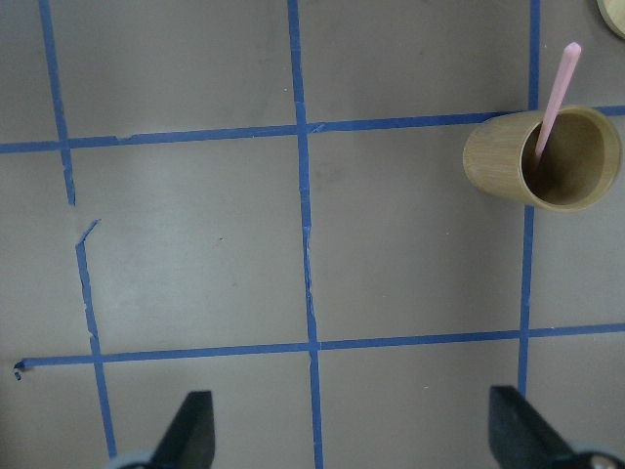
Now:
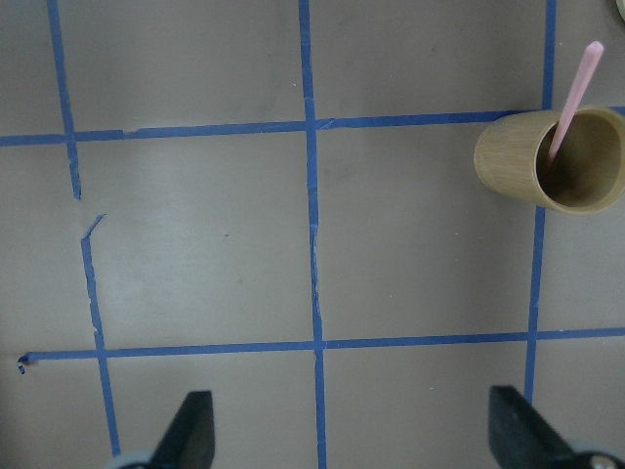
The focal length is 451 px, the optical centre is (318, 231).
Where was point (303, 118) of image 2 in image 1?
[294, 122]
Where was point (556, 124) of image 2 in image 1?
[540, 124]
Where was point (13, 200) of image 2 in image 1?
[7, 207]
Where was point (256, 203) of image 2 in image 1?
[249, 207]
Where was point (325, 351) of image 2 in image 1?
[320, 352]
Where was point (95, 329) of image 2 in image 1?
[90, 334]
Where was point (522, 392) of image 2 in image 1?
[519, 391]
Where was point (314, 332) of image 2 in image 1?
[309, 334]
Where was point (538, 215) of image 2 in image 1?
[527, 214]
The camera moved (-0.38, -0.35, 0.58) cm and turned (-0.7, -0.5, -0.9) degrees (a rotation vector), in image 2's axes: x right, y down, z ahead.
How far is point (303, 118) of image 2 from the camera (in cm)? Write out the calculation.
Match in image 1: (294, 122)
Lens distortion: small
Without the rotation = (294, 122) rotated by (0.7, 0.5, 0.9) degrees = (300, 116)
Shift in x = 300 - 303 = -3 px, too small to triangulate
Depth ≈ 45.6 cm
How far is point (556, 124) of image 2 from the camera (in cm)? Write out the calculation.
Match in image 1: (540, 124)
Lens distortion: small
Without the rotation = (540, 124) rotated by (0.7, 0.5, 0.9) degrees = (547, 121)
Shift in x = 547 - 556 = -9 px, too small to triangulate
Depth ≈ 34.3 cm
